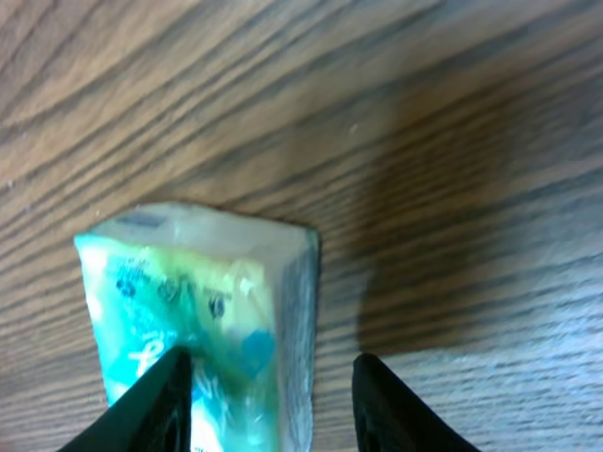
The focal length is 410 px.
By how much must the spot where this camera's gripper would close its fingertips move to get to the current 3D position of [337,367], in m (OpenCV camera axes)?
(0.014, 0.004, 0.015)

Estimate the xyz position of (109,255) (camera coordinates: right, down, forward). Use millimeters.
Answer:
(-43, 7, 88)

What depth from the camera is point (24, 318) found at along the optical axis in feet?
0.474

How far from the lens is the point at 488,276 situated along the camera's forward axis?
0.294 feet

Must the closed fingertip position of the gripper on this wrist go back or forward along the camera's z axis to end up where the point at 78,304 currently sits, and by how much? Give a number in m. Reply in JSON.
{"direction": "forward", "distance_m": 0.038}

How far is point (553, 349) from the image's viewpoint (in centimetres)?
9.1

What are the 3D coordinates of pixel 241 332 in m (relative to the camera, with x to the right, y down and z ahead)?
(-0.012, 0.021, 0.082)

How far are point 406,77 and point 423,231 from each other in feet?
0.107

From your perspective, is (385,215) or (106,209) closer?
(385,215)

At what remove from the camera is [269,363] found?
8.4 centimetres

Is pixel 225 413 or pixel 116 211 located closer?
pixel 225 413

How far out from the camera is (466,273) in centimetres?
9.1

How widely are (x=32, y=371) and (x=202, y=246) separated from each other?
0.402 ft

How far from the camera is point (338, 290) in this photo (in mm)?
102

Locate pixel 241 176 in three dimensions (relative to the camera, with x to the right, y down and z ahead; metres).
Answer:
(-0.015, -0.012, 0.098)

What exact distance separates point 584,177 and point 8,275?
0.557 feet

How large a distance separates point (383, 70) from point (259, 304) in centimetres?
5.2

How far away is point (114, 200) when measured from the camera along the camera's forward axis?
0.367 ft

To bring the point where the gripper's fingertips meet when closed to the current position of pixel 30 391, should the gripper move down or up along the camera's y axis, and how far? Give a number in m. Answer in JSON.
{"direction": "down", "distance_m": 0.033}

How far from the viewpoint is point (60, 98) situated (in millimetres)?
105

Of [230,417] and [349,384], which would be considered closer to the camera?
[230,417]

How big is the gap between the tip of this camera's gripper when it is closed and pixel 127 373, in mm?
38

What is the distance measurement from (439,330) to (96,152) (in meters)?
0.100

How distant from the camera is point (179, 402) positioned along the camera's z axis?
3.29 inches

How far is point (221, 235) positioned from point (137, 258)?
19 mm
